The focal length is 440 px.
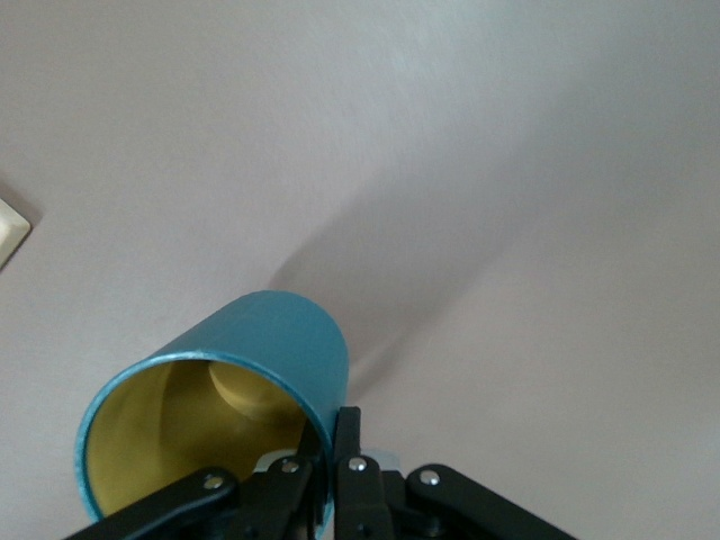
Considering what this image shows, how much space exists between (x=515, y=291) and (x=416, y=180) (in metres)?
0.089

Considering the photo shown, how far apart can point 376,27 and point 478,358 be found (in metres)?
0.199

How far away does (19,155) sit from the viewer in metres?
0.246

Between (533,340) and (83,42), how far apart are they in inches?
12.14

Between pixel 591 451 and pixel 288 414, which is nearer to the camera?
pixel 288 414

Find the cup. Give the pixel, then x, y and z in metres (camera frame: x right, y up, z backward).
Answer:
(243,358), at (-0.034, -0.025, -0.124)

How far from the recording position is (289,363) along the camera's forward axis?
13.5 cm

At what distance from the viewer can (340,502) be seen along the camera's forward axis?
96 millimetres

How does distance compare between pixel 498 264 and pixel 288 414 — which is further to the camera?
pixel 498 264

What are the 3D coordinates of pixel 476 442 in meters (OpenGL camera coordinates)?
(0.072, -0.108, -0.274)

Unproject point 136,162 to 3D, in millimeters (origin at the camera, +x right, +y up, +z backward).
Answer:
(-129, 62, -247)

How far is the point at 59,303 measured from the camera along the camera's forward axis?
0.847 feet

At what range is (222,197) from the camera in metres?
0.250

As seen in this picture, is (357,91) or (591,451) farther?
(591,451)

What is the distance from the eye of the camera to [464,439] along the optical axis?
0.273 metres

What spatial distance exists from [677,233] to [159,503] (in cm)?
29.0

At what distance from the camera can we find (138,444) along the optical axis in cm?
15.4

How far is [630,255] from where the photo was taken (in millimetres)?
256
